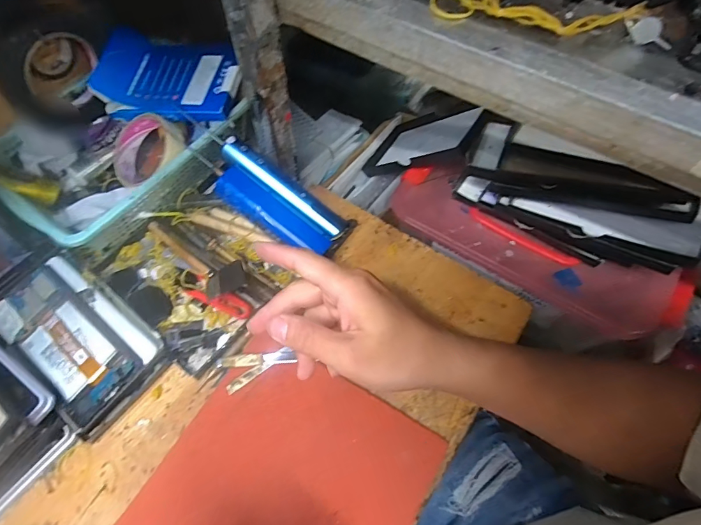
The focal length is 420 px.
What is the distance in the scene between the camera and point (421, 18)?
0.288 meters

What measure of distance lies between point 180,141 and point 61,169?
5.79 inches

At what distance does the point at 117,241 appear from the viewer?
17.49 inches

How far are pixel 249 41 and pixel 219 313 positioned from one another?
0.825 ft

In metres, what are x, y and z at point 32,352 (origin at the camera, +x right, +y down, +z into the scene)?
(-0.293, 0.082, 0.373)

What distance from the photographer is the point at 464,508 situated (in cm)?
48.6

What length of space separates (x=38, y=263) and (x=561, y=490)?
0.640m

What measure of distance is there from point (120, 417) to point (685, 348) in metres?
0.640

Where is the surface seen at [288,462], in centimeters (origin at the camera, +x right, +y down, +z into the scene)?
(-5.4, 17.2, 36.0)

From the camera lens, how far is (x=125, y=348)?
376 millimetres

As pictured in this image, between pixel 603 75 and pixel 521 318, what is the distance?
233mm

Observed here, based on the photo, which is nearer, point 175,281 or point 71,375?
point 71,375

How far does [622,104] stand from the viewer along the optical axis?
25.0 centimetres

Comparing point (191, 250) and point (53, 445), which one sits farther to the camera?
point (191, 250)

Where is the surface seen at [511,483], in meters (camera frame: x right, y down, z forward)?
(0.182, 0.253, 0.495)

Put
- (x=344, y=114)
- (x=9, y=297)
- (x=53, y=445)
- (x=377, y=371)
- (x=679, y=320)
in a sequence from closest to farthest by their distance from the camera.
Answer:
(x=377, y=371)
(x=53, y=445)
(x=9, y=297)
(x=679, y=320)
(x=344, y=114)

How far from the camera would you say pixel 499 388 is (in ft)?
0.992

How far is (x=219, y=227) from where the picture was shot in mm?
453

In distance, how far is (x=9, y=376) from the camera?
1.106 feet

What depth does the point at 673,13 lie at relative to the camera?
0.271 meters

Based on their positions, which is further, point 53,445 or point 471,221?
point 471,221

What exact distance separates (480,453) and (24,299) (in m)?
0.529

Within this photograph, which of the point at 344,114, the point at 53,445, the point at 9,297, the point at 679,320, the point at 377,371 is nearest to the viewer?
the point at 377,371
